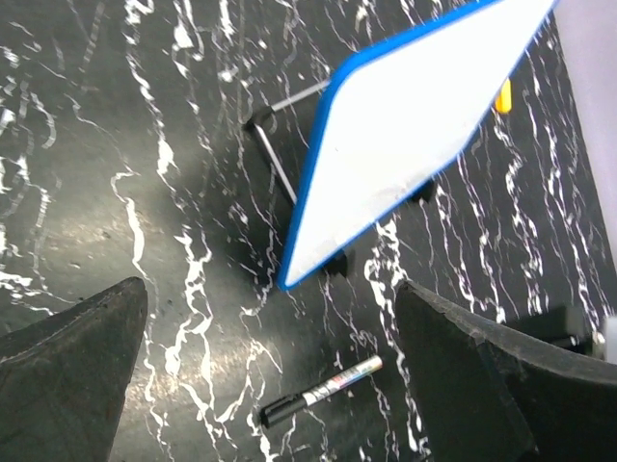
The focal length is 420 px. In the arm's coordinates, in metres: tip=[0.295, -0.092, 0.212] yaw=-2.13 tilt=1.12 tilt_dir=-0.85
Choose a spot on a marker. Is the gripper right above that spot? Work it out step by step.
Marker: at (293, 403)
Where the gripper would land: (143, 294)
Error right in the picture: about 0.130 m
Error up in the picture: about -0.092 m
Picture right, in the arm's axes = (cos(yaw), sin(yaw)) = (cos(-2.13), sin(-2.13)) = (-0.531, -0.848)
Picture up, in the arm's axes = (-sin(yaw), cos(yaw)) = (0.848, -0.531)
Move = error right * picture right + error up * picture up = 0.130 * (-0.531, -0.848) + (-0.092) * (0.848, -0.531) = (-0.147, -0.061) m
Goal = tip + move = (0.295, -0.092) + (-0.147, -0.061) = (0.148, -0.153) m
Length of the move = sqrt((-0.147)^2 + (-0.061)^2) = 0.159 m
Lined up (within 0.02 m)? 0.159 >= 0.02, so no
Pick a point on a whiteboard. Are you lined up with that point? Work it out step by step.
Whiteboard: at (412, 90)
Where the gripper would land: (143, 294)
Error right in the picture: about 0.114 m
Error up in the picture: about 0.120 m
Picture right, in the arm's axes = (cos(yaw), sin(yaw)) = (cos(-2.13), sin(-2.13)) = (-0.531, -0.848)
Picture up, in the arm's axes = (-sin(yaw), cos(yaw)) = (0.848, -0.531)
Move = error right * picture right + error up * picture up = 0.114 * (-0.531, -0.848) + 0.120 * (0.848, -0.531) = (0.041, -0.160) m
Goal = tip + move = (0.295, -0.092) + (0.041, -0.160) = (0.336, -0.252) m
Length of the move = sqrt(0.041^2 + (-0.160)^2) = 0.165 m
Lined up (within 0.02 m)? 0.165 >= 0.02, so no
